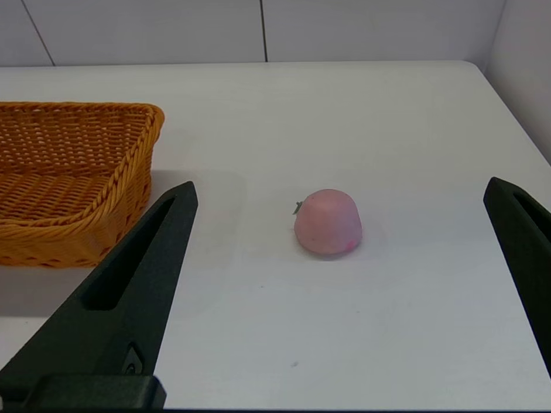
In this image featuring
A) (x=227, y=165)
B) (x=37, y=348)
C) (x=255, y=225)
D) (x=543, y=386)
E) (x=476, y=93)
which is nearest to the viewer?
(x=37, y=348)

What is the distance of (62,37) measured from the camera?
0.671 metres

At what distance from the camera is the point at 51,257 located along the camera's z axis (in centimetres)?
32.4

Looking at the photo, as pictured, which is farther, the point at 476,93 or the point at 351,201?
the point at 476,93

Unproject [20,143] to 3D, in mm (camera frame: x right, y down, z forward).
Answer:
(-275, -69, 431)

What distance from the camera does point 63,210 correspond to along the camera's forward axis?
0.395 m

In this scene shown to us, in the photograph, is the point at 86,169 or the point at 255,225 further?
the point at 86,169

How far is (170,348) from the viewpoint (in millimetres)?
274

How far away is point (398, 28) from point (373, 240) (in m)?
0.436

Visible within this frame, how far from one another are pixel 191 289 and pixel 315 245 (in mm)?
106

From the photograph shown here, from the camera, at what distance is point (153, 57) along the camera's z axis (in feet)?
2.224

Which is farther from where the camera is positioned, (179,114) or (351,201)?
(179,114)

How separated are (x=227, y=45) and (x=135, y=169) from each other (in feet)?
1.322

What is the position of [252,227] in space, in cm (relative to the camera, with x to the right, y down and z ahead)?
(-2.1, 2.0, 35.7)

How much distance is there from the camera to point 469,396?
227 mm

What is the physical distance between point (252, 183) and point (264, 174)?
0.065 feet

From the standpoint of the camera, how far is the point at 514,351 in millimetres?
245

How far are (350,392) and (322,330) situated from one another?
0.047 metres

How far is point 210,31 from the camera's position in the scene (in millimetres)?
637

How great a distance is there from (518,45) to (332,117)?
0.305 metres

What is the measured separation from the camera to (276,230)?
13.83 inches

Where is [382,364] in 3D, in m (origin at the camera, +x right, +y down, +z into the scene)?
(0.072, 0.107, 0.249)

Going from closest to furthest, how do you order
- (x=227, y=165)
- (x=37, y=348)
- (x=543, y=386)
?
(x=37, y=348), (x=543, y=386), (x=227, y=165)
